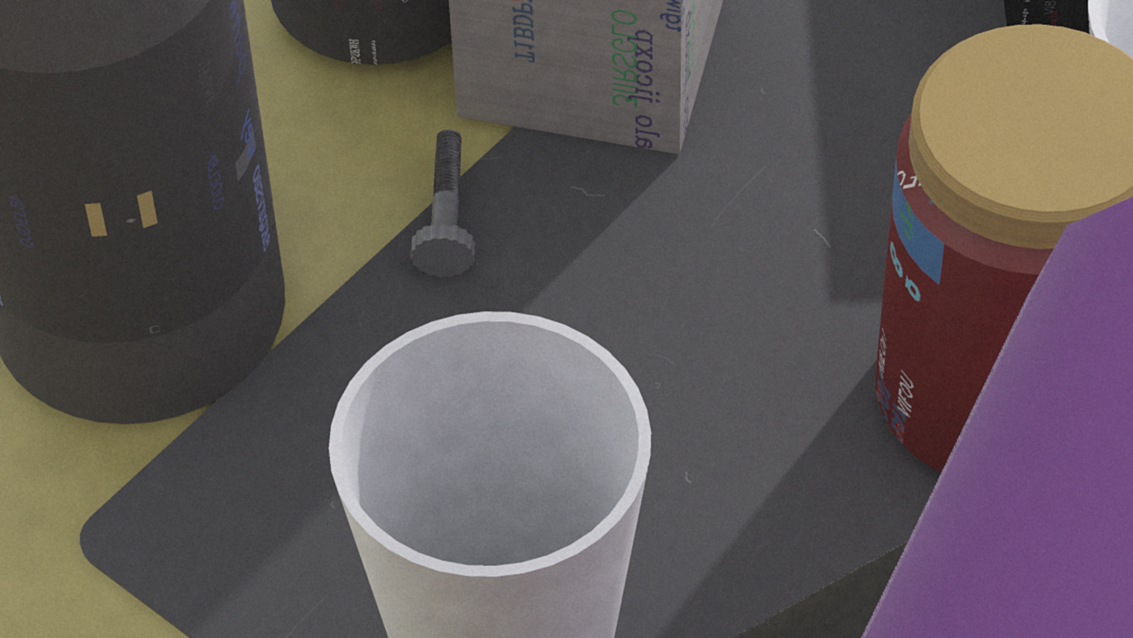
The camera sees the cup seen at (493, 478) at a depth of 87.8cm.
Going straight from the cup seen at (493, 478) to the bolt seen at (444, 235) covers 11.2cm.
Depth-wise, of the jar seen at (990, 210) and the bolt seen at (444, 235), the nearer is the jar.
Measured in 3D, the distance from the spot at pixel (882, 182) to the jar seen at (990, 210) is 16.7cm.
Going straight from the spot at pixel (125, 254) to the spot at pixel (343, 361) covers 9.7cm.
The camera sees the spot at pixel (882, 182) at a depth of 99.9cm.
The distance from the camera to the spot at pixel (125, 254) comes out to 88.8cm.
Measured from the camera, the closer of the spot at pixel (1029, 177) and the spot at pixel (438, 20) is the spot at pixel (1029, 177).
